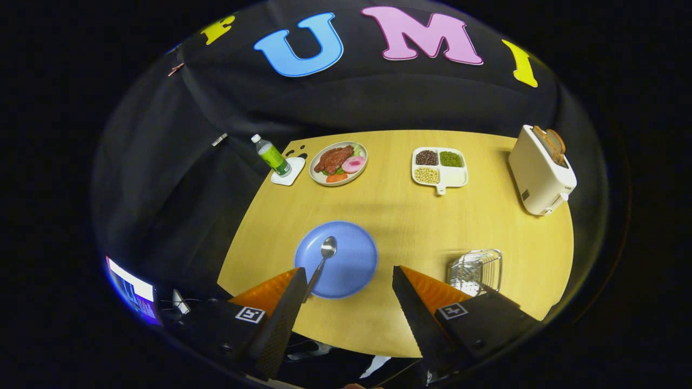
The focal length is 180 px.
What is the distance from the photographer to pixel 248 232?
525 millimetres

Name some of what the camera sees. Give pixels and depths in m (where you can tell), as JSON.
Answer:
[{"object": "lit screen", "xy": [132, 292]}, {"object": "metal spoon", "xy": [326, 253], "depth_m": 0.400}, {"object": "blue plate", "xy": [346, 265], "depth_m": 0.372}, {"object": "wire cutlery holder", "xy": [476, 270]}, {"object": "green bottle", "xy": [272, 155], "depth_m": 0.555}, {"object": "white toaster", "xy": [540, 172]}]

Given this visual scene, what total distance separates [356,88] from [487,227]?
625 mm

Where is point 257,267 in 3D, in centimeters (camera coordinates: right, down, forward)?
(-27.3, 22.0, 43.5)

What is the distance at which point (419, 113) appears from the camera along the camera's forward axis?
0.537m

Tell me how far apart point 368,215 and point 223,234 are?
857 mm

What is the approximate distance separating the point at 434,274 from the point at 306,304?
11.66 inches

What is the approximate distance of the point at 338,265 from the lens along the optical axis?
376 mm

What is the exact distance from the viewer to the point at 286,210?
1.752ft

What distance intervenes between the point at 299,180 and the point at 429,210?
442 millimetres

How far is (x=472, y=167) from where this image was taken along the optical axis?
0.429 meters

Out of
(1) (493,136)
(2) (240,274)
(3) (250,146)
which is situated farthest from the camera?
(3) (250,146)

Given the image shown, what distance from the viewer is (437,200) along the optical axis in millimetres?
407

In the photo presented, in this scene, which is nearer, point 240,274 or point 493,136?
point 240,274

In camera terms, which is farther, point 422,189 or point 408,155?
point 408,155

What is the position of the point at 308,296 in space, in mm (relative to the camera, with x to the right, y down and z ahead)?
(-97, 255, 350)

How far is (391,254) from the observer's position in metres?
0.363

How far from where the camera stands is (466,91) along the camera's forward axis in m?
0.378
